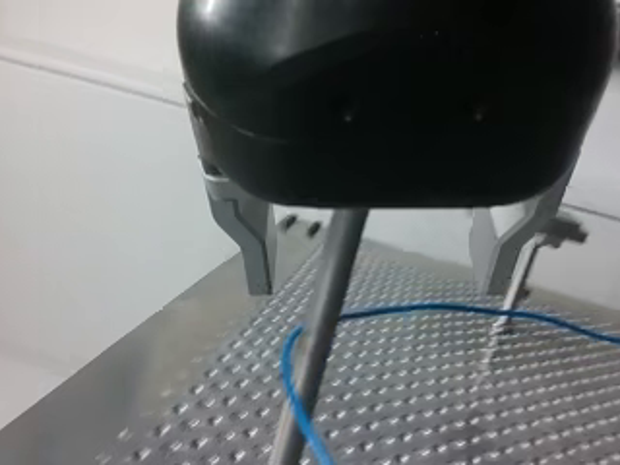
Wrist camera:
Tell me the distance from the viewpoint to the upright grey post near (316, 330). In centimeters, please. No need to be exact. 20 centimeters
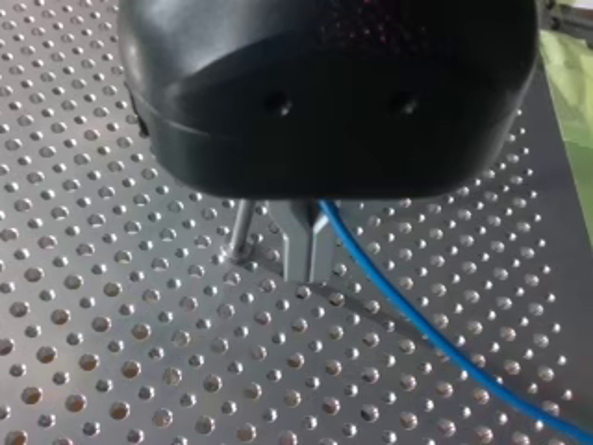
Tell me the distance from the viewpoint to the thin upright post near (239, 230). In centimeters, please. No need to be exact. 30 centimeters
